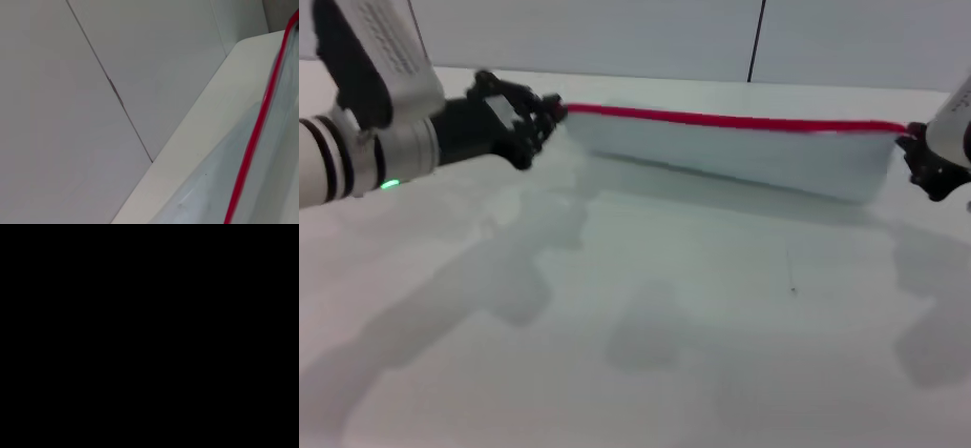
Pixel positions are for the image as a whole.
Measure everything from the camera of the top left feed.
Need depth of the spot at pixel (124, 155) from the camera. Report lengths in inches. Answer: Approximately 15.2 in.
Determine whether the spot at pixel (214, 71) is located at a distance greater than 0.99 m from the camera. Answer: Nope.
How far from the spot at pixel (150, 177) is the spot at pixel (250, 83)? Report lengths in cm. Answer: Approximately 24.9 cm.
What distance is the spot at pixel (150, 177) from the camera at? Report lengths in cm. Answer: Approximately 41.3 cm.
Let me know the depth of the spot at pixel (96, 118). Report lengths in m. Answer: Approximately 0.347 m.
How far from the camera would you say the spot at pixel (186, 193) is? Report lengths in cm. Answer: Approximately 36.3 cm.
